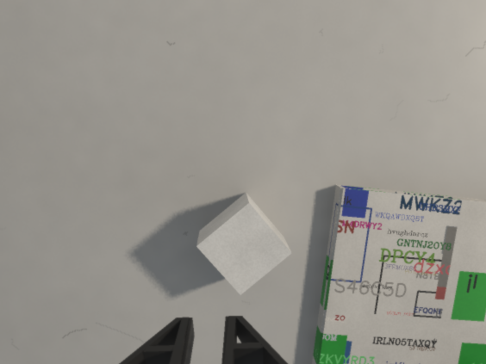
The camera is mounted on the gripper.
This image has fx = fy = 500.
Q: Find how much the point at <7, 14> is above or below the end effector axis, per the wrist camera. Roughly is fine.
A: 6 centimeters up
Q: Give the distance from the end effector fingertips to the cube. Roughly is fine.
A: about 8 centimeters
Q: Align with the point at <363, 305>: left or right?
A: right
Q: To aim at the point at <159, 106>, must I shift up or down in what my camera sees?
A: up
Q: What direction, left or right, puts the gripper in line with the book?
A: right
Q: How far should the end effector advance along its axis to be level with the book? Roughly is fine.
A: about 9 centimeters
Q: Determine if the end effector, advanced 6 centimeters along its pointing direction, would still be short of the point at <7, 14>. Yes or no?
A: yes
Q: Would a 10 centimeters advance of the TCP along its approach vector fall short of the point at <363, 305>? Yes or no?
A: no
